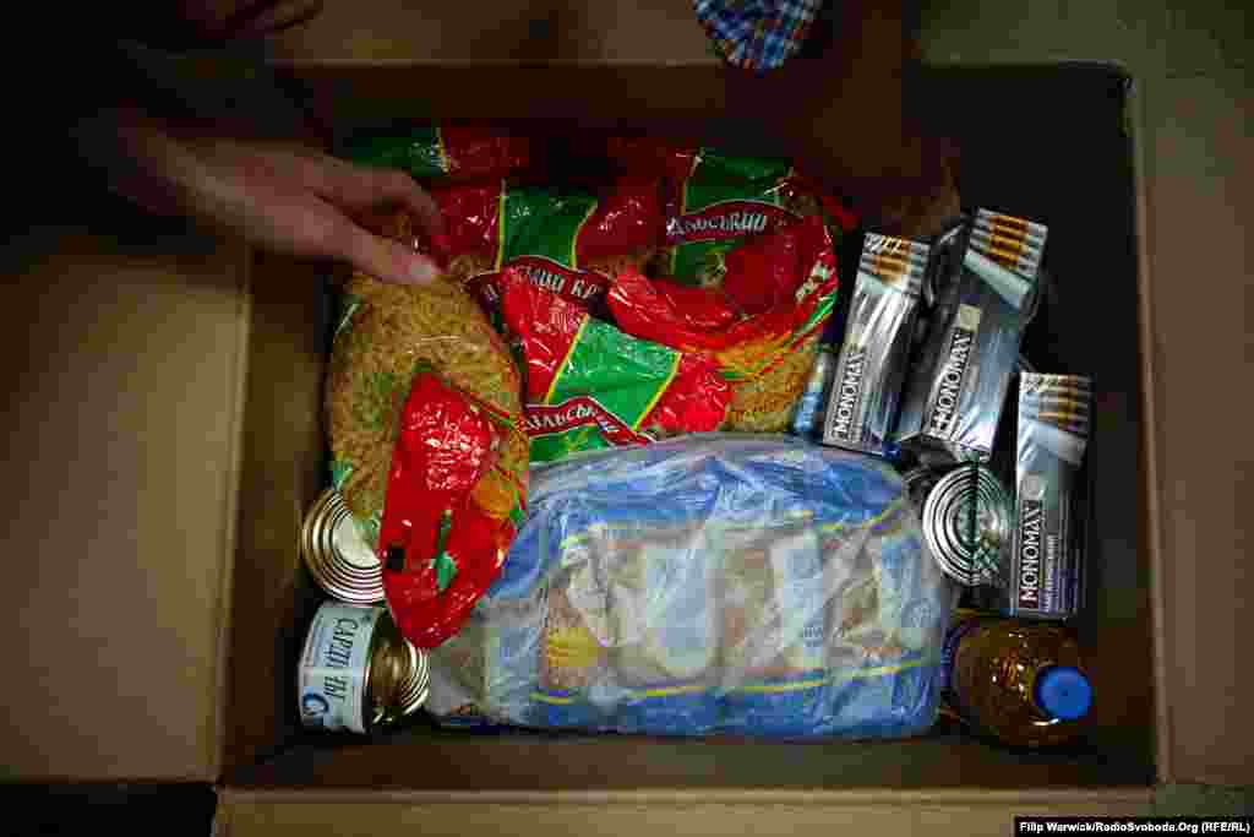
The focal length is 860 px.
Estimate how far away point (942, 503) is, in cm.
55.3
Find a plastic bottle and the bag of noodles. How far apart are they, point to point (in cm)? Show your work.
Plastic bottle: at (1017, 680), depth ≈ 49.9 cm
Bag of noodles: at (426, 446), depth ≈ 48.5 cm
Difference across the image ≈ 36.5 cm
Depth difference = 49.9 - 48.5 = 1.4 cm
Total distance = √(difference across the image² + depth difference²) = √(36.5² + 1.4²) = 36.5 cm
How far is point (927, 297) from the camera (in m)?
0.579
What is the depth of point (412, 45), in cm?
45.5
